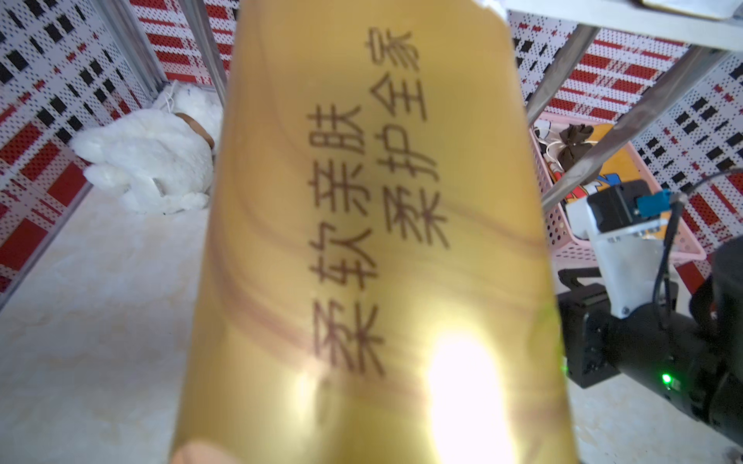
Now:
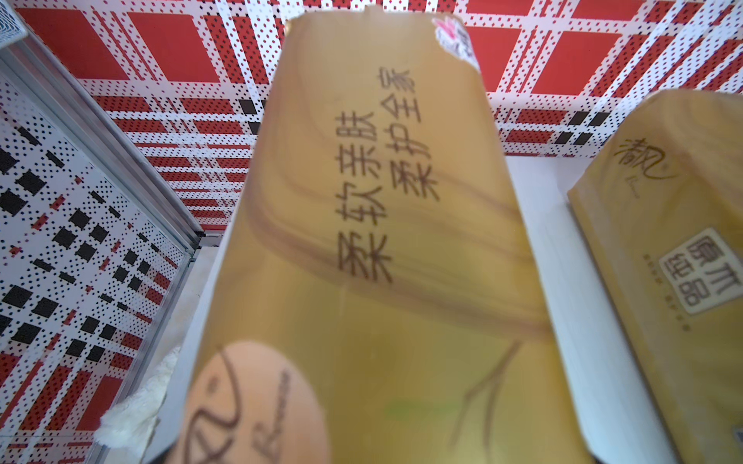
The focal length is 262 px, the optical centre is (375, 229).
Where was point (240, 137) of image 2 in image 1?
out of view
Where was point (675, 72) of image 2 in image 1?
out of view
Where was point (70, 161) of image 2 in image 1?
out of view
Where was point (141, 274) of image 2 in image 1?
[106, 89]
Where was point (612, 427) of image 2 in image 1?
out of view
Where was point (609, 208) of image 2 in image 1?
out of view
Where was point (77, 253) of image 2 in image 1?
[44, 26]
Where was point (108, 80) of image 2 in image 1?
out of view
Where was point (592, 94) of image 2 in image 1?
out of view
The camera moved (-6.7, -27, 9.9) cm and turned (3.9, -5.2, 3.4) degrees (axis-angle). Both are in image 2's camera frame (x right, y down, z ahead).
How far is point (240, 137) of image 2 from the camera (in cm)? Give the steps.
Same point in image 1: out of view, so can't triangulate
Depth by eye ≈ 41.4 cm
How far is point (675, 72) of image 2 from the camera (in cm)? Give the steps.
Same point in image 1: out of view, so can't triangulate
Depth by eye ≈ 33.8 cm
